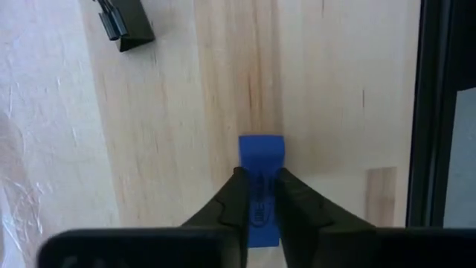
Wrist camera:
The distance between the lens and the blue eraser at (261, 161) is 0.094 m.
To line the gripper up with the blue eraser, it should move 0.002 m left and 0.014 m up.
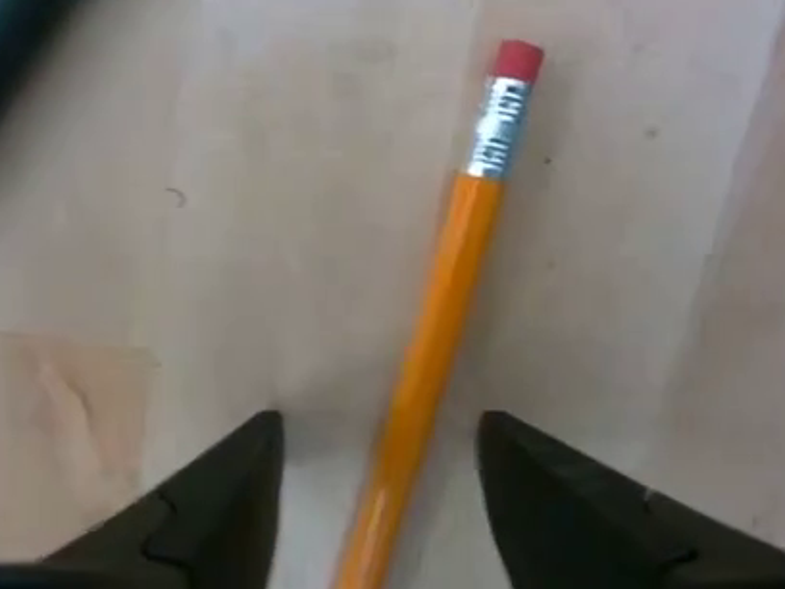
The distance between the lens and the orange pencil at (426, 372) is 0.097 m.
To line the gripper up with the orange pencil at (426, 372), it should move 0.006 m right and 0.016 m up.
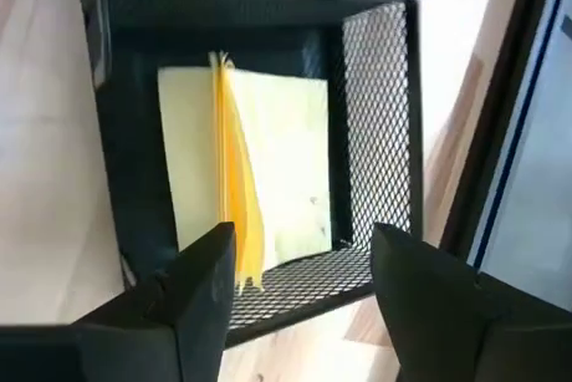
The distance between the lens and the organizer at (374, 116) is 0.164 m.
To line the gripper up with the organizer at (374, 116), it should move 0.031 m right and 0.019 m up.
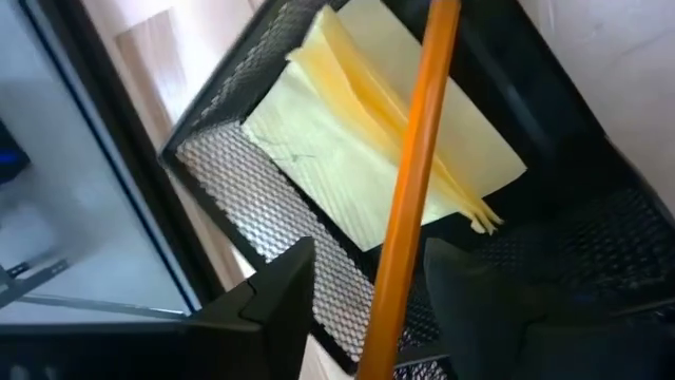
The distance between the lens and the yellow sticky-note block at (363, 148) is 0.120 m.
To line the gripper up with the yellow sticky-note block at (363, 148), it should move 0.002 m left and 0.029 m up.
